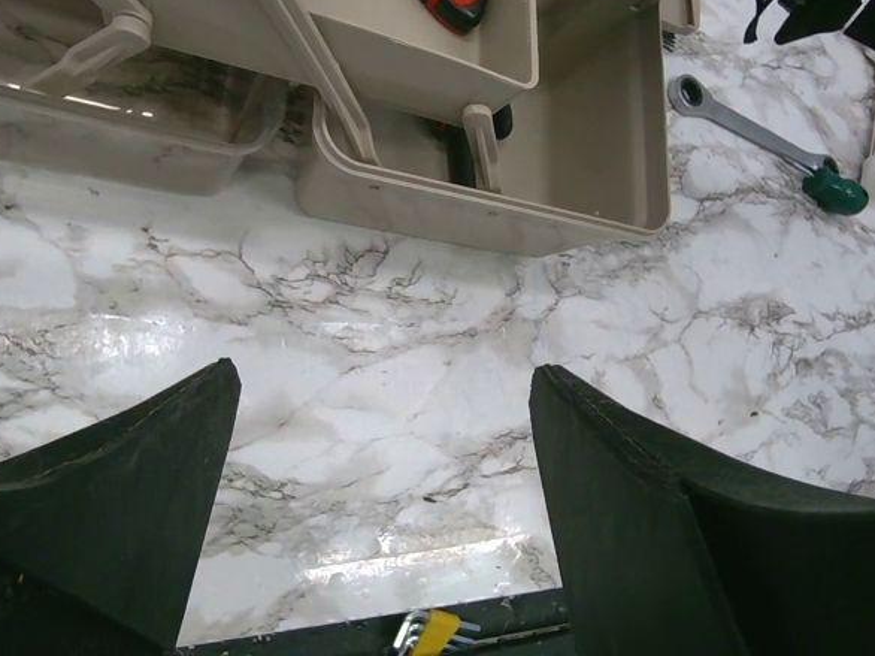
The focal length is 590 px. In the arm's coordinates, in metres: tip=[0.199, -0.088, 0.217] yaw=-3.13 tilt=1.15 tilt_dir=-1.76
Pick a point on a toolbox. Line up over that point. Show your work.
Toolbox: pixel (575, 192)
Where the gripper would land: (254, 413)
Error right in the image: about 0.206 m
Error up in the image: about 0.155 m
Image right, in the arm's axes = (cos(yaw), sin(yaw)) = (cos(-3.13), sin(-3.13)) = (-1.000, -0.012)
Image up, in the arm's axes = (-sin(yaw), cos(yaw)) = (0.012, -1.000)
Move = error right * image right + error up * image up = 0.206 * (-1.000, -0.012) + 0.155 * (0.012, -1.000) = (-0.204, -0.157) m
Goal = tip + move = (0.199, -0.088) + (-0.204, -0.157) = (-0.005, -0.245) m
Length of the move = sqrt((-0.204)^2 + (-0.157)^2) = 0.257 m
Lined up to begin with (within 0.02 m)? 0.257 >= 0.02, so no
